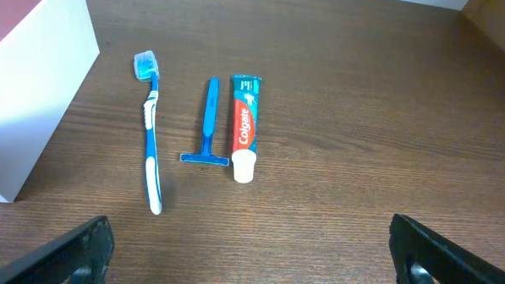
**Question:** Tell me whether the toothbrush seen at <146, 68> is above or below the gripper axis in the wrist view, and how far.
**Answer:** Up 0.3 inches

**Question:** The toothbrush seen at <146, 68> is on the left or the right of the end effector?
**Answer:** Left

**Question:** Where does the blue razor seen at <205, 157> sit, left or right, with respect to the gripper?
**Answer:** Left

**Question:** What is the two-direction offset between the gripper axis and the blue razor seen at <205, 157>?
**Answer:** Left 1.5 inches and down 2.2 inches

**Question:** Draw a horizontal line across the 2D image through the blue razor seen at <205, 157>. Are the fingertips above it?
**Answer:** No

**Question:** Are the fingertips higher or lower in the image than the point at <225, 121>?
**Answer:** Lower

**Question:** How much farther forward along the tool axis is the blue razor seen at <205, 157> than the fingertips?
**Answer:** 5.8 inches

